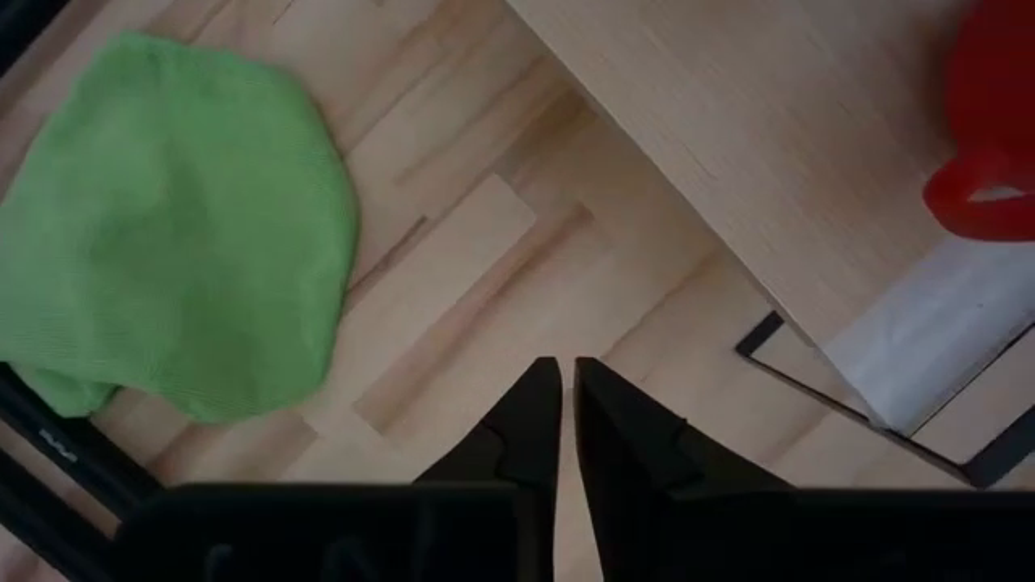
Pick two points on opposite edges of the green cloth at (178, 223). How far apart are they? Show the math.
Actual span: about 20.2 cm
Opposite edges: (170, 400), (186, 48)
Span in pixels = sqrt((186 - 170)^2 + (400 - 48)^2) = 352 px
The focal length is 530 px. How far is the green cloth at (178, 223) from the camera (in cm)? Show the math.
Distance = focal length * actual span / span in pixels = 530 * 20.2 / 352 = 30.4 cm
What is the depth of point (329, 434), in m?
0.345
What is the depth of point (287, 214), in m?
0.320
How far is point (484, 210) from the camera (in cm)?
33.0
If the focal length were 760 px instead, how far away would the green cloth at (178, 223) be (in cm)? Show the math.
Distance = focal length * actual span / span in pixels = 760 * 20.2 / 352 = 43.6 cm
